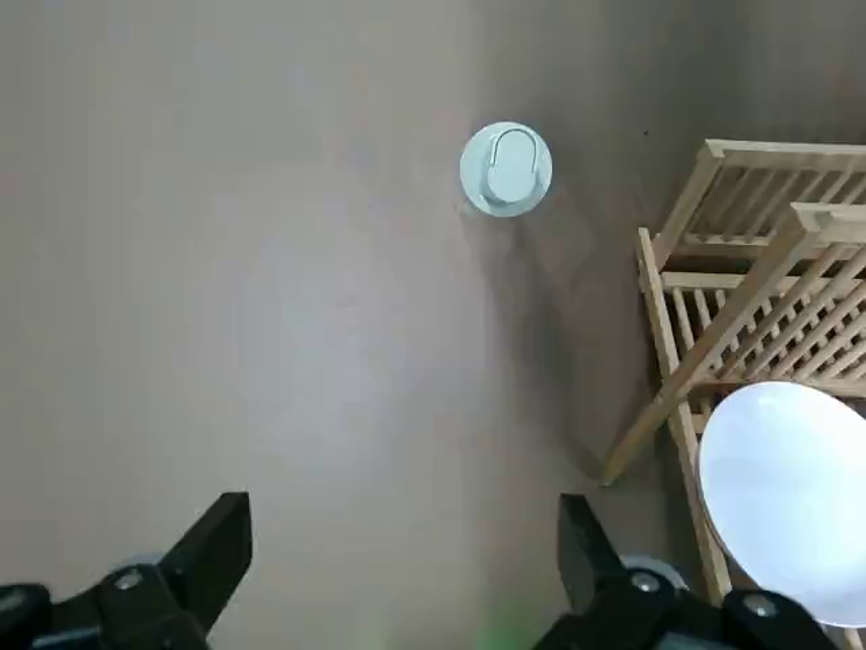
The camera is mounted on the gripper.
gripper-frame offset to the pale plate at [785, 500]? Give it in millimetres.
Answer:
Right 292 millimetres; down 121 millimetres; forward 264 millimetres
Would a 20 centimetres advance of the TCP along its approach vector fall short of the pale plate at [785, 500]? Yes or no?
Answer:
Yes
